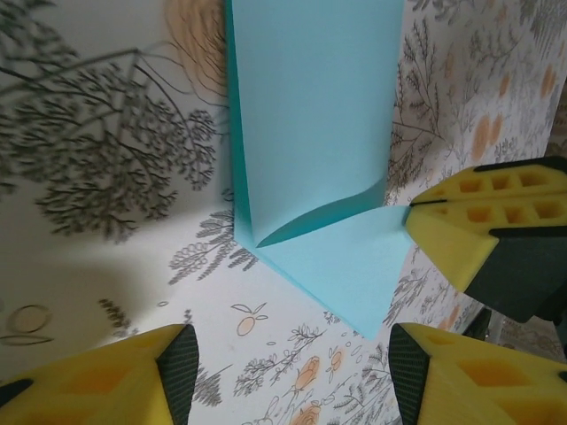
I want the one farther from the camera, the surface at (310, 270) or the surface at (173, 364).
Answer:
the surface at (310, 270)
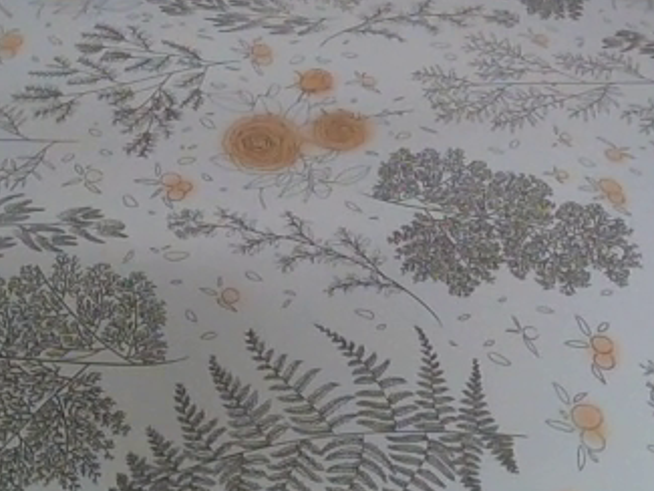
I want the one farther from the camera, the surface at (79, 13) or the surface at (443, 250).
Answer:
the surface at (79, 13)
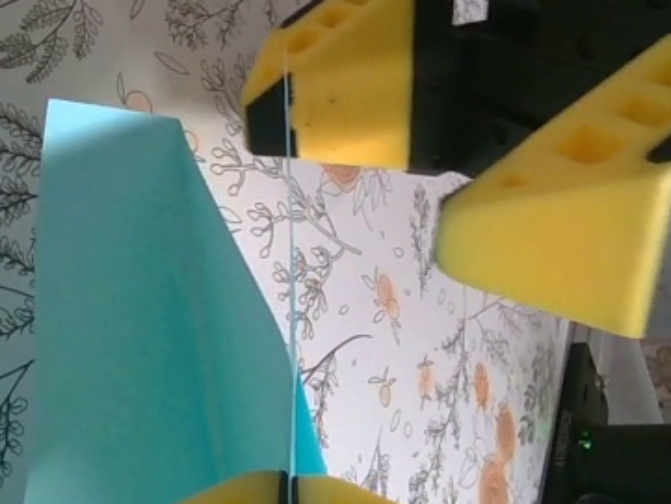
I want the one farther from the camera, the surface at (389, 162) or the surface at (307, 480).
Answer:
the surface at (389, 162)
